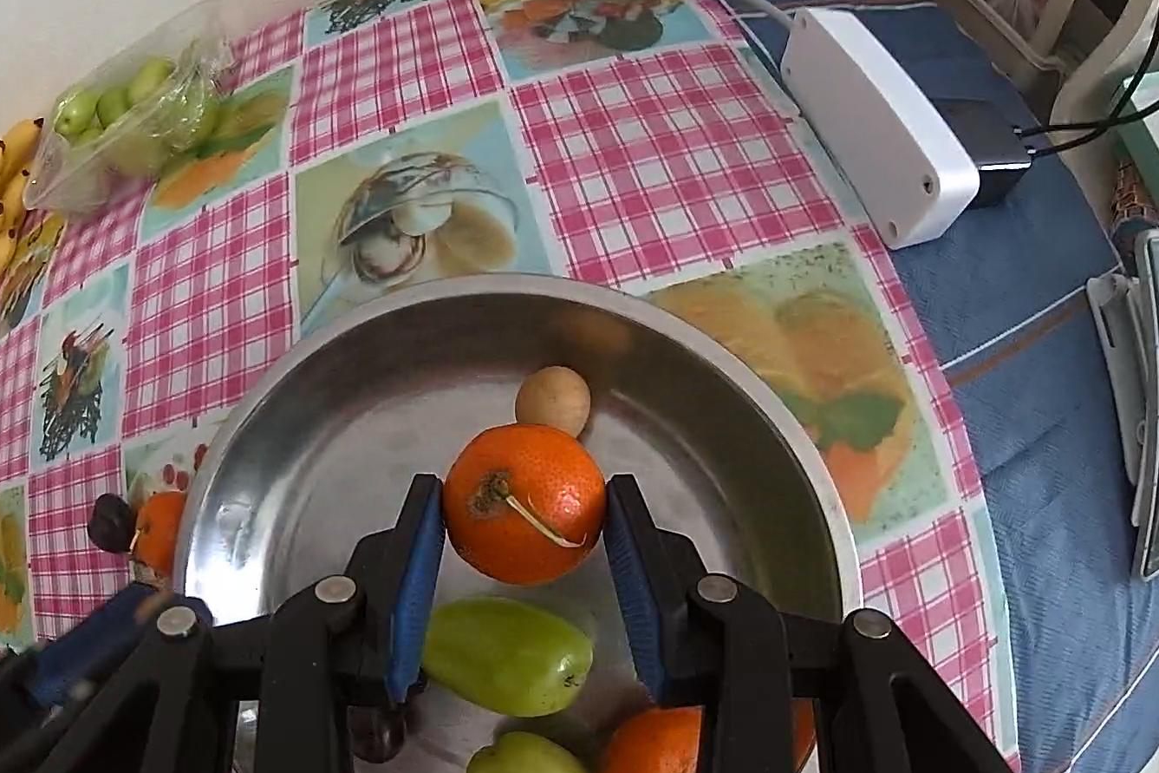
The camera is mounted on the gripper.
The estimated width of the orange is 3.4cm.
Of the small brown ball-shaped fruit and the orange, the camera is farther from the small brown ball-shaped fruit.
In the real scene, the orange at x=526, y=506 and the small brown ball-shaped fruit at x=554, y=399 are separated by 6.7cm, point to point.
